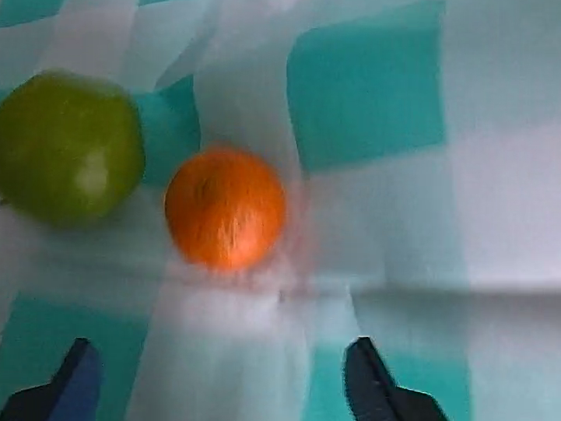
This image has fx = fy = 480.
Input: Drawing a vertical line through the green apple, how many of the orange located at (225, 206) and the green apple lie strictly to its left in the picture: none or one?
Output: None.
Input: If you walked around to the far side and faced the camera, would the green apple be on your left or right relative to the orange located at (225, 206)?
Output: Right.
